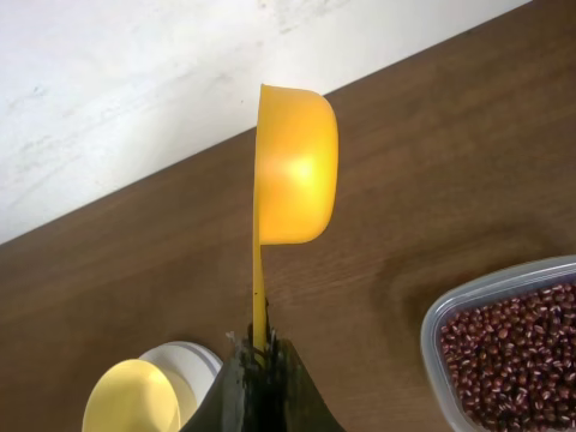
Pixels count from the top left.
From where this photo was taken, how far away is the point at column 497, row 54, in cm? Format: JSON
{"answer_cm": 43.4}
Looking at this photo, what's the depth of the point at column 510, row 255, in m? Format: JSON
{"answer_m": 0.361}
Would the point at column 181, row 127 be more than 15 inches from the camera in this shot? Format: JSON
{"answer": true}
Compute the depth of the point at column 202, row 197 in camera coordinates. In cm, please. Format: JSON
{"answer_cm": 52.9}
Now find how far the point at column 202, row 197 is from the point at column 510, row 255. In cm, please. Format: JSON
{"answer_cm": 36.6}
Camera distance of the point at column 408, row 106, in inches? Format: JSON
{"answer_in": 17.9}
